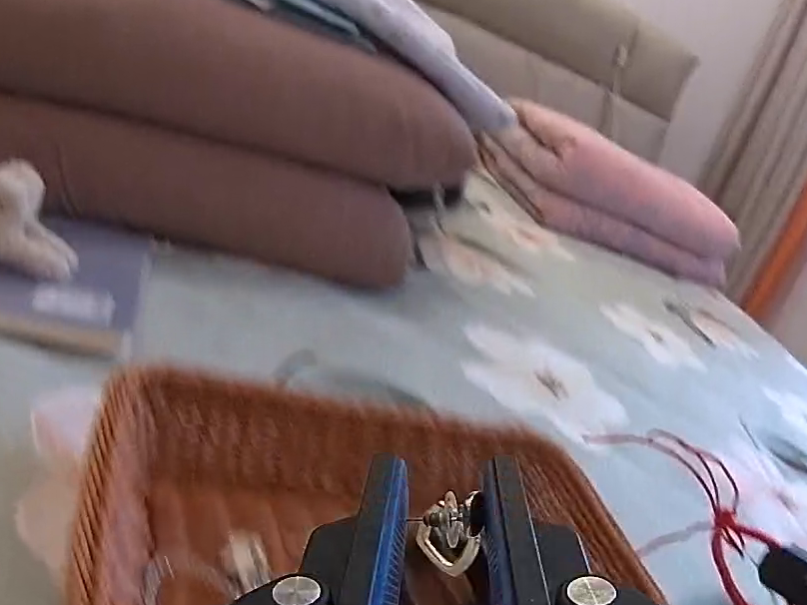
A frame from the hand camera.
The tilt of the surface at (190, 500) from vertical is 89°.
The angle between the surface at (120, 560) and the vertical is 21°.
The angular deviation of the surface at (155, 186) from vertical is 15°.
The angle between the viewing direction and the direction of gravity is 67°.
